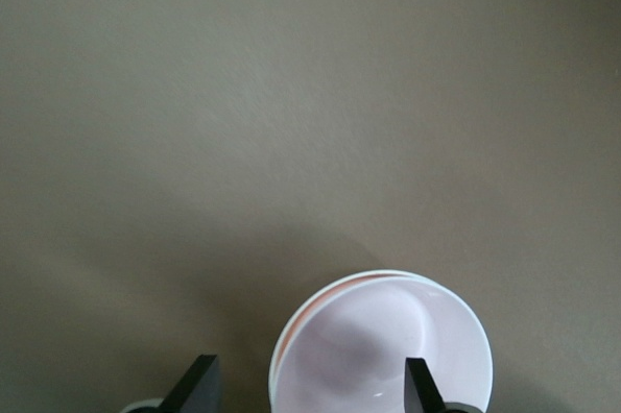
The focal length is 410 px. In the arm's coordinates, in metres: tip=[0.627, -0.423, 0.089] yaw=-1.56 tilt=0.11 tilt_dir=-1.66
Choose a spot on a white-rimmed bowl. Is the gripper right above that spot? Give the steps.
White-rimmed bowl: pixel (281, 353)
Going straight down, the gripper lands at: (307, 327)
Gap right in the picture ≈ -0.014 m
Gap up in the picture ≈ -0.016 m
Picture right, in the arm's axes = (cos(yaw), sin(yaw)) = (cos(-1.56), sin(-1.56)) = (0.011, -1.000)
Picture up, in the arm's axes = (-sin(yaw), cos(yaw)) = (1.000, 0.011)
Move = gap right * picture right + gap up * picture up = -0.014 * (0.011, -1.000) + (-0.016) * (1.000, 0.011) = (-0.016, 0.014) m
New position = tip + move = (0.627, -0.423) + (-0.016, 0.014) = (0.611, -0.409) m
Length of the move = sqrt((-0.016)^2 + 0.014^2) = 0.021 m
Lined up (within 0.02 m)? 0.021 >= 0.02, so no
